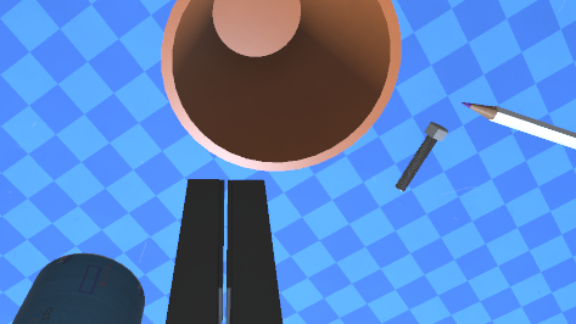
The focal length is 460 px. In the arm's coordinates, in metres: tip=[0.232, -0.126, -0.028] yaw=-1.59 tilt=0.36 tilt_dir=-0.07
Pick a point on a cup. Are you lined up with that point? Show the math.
Cup: at (280, 52)
Spot straight below the gripper: (224, 158)
Error right in the image ≈ 0.027 m
Error up in the image ≈ 0.012 m
Image right, in the arm's axes = (cos(yaw), sin(yaw)) = (cos(-1.59), sin(-1.59)) = (-0.019, -1.000)
Image up, in the arm's axes = (-sin(yaw), cos(yaw)) = (1.000, -0.019)
Move = error right · image right + error up · image up = 0.027 · (-0.019, -1.000) + 0.012 · (1.000, -0.019) = (0.011, -0.027) m
Goal = tip + move = (0.232, -0.126) + (0.011, -0.027) = (0.243, -0.153) m
Length of the move = √(0.011² + (-0.027)²) = 0.029 m
Lined up (within 0.02 m)? 0.029 ≥ 0.02, so no
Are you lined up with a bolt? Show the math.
Bolt: at (421, 154)
Spot straight below the gripper: (224, 158)
Error right in the image ≈ 0.104 m
Error up in the image ≈ -0.041 m
Image right, in the arm's axes = (cos(yaw), sin(yaw)) = (cos(-1.59), sin(-1.59)) = (-0.019, -1.000)
Image up, in the arm's axes = (-sin(yaw), cos(yaw)) = (1.000, -0.019)
Move = error right · image right + error up · image up = 0.104 · (-0.019, -1.000) + (-0.041) · (1.000, -0.019) = (-0.043, -0.103) m
Goal = tip + move = (0.232, -0.126) + (-0.043, -0.103) = (0.189, -0.229) m
Length of the move = √((-0.043)² + (-0.103)²) = 0.112 m
Lined up (within 0.02 m)? 0.112 ≥ 0.02, so no
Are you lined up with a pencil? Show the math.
Pencil: at (546, 130)
Spot straight below the gripper: (224, 158)
Error right in the image ≈ 0.164 m
Error up in the image ≈ -0.027 m, ignoring height (the point only appears above the landing spot because of the viewpoint)
Image right, in the arm's axes = (cos(yaw), sin(yaw)) = (cos(-1.59), sin(-1.59)) = (-0.019, -1.000)
Image up, in the arm's axes = (-sin(yaw), cos(yaw)) = (1.000, -0.019)
Move = error right · image right + error up · image up = 0.164 · (-0.019, -1.000) + (-0.027) · (1.000, -0.019) = (-0.030, -0.163) m
Goal = tip + move = (0.232, -0.126) + (-0.030, -0.163) = (0.202, -0.289) m
Length of the move = √((-0.030)² + (-0.163)²) = 0.166 m
Lined up (within 0.02 m)? 0.166 ≥ 0.02, so no
